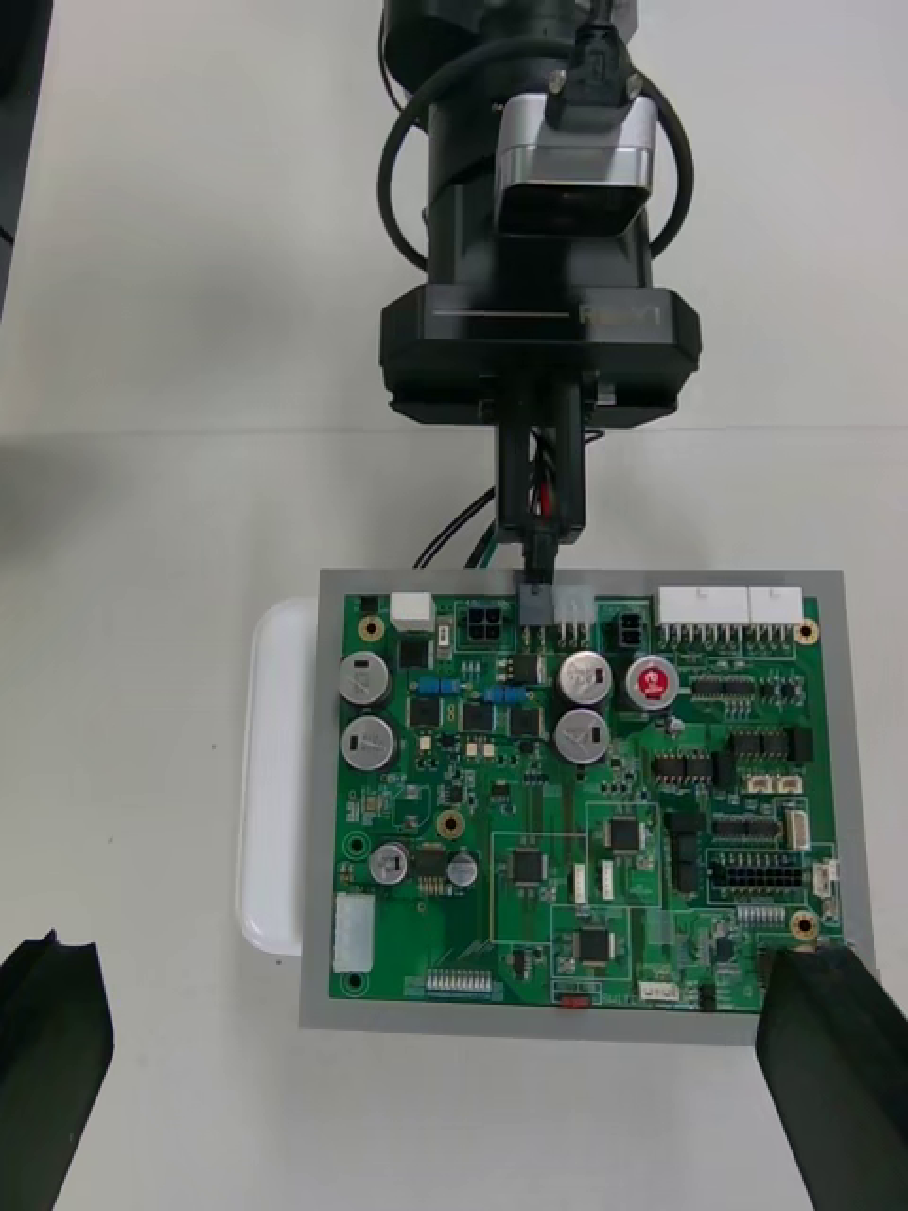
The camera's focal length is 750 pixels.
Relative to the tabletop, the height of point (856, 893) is 14.8 centimetres.
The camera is 41.5 centimetres above the tabletop.
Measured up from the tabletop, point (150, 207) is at 0.0 centimetres.
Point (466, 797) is 14.8 centimetres above the tabletop.
